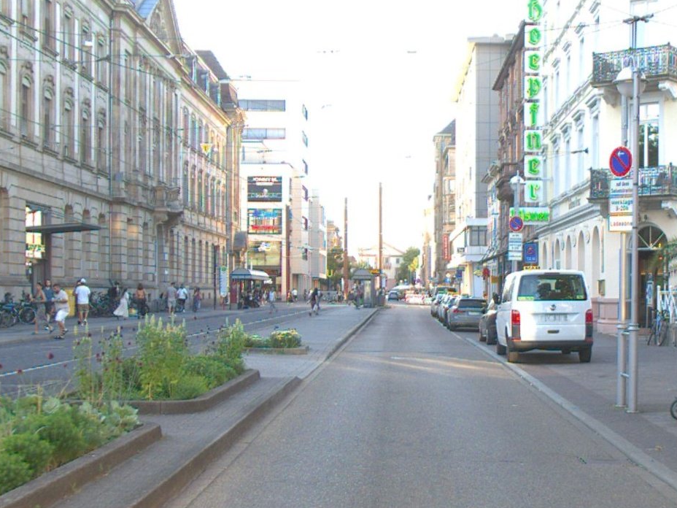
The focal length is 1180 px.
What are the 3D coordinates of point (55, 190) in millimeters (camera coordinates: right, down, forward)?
(-13717, -2964, 58770)

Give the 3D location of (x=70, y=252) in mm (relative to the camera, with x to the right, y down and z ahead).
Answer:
(-13786, -57, 62141)

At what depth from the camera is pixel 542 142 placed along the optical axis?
56.1 m

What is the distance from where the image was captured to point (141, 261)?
7356 cm

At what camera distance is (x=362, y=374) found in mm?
21156

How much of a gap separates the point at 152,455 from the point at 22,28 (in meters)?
47.1

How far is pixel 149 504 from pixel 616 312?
3514 centimetres

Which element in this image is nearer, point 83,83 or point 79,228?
point 79,228

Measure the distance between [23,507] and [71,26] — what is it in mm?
57935

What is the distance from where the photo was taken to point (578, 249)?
48.0 meters

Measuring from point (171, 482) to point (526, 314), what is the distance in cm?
1750

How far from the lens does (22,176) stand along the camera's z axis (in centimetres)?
5351

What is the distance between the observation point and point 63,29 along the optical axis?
6031cm

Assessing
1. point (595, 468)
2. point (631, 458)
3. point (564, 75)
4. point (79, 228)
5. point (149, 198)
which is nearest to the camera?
point (595, 468)

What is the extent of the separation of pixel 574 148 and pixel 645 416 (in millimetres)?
36320

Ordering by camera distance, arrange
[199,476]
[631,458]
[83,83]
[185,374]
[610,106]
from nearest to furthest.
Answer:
[199,476]
[631,458]
[185,374]
[610,106]
[83,83]

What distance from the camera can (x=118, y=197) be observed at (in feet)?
228

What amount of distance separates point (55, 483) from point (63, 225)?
4890 cm

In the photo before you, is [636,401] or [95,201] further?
[95,201]

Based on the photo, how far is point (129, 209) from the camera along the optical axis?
235ft

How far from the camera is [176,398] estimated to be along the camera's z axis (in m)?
13.5

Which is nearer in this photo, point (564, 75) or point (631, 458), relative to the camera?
point (631, 458)

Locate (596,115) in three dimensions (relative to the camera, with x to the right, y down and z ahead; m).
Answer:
(9.73, -4.97, 44.08)
